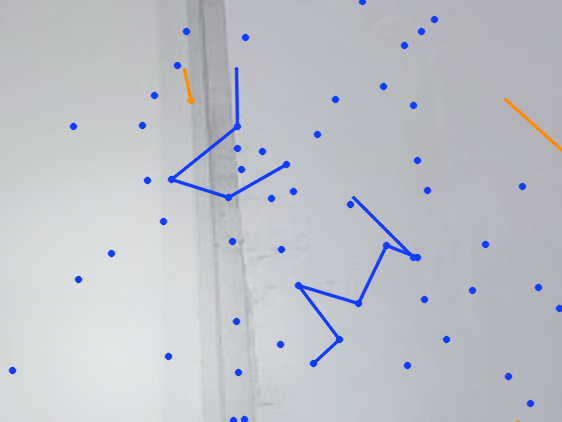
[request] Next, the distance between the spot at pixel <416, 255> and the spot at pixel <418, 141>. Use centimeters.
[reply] 6.3 cm
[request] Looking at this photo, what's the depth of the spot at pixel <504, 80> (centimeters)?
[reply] 45.1 cm
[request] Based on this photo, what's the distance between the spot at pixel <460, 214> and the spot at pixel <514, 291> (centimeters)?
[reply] 4.3 cm
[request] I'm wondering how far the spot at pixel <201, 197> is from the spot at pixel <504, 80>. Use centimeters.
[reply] 14.4 cm
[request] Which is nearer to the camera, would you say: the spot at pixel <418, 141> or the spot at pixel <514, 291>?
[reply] the spot at pixel <514, 291>
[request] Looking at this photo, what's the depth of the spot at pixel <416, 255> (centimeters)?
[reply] 38.7 cm
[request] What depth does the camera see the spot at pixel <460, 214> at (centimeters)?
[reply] 40.0 cm
